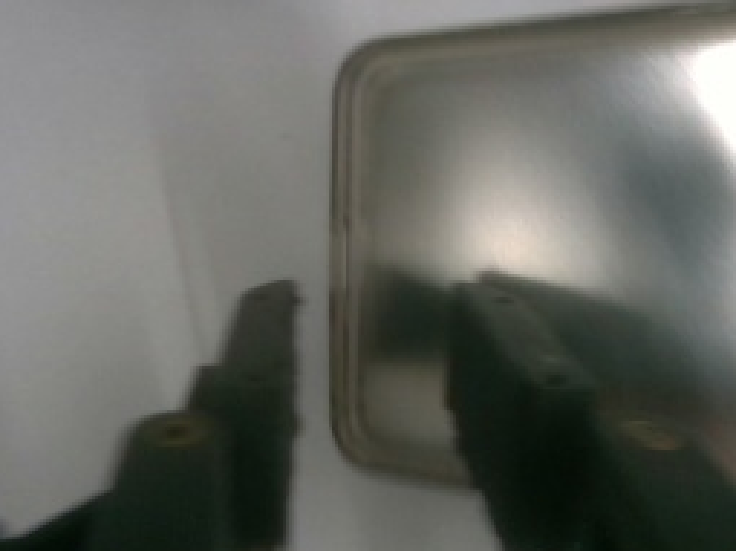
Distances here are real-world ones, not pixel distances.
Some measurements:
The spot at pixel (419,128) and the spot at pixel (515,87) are 2.0 cm apart.
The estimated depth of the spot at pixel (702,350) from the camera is 11.4 cm.
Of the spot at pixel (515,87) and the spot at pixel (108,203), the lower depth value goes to the spot at pixel (515,87).
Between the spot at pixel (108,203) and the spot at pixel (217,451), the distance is 12.0 cm.
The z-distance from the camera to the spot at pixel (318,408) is 16.6 cm.
